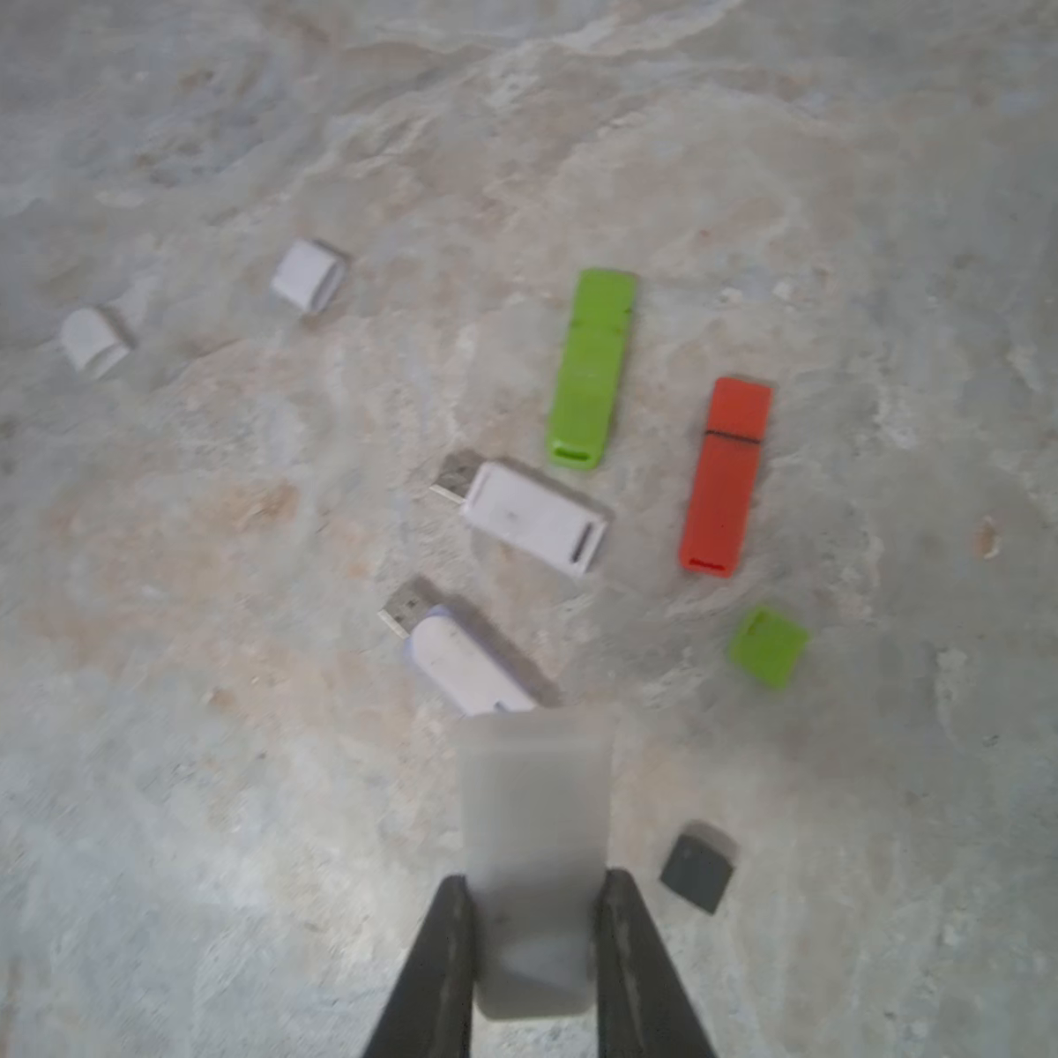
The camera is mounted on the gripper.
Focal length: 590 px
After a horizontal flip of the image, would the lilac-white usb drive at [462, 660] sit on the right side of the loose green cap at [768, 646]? Yes
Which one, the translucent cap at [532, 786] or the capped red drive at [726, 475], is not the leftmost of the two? The capped red drive
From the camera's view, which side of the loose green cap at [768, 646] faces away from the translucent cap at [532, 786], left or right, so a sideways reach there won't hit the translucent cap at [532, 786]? Right
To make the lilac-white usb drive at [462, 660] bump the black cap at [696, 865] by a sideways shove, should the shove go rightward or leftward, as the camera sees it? Rightward
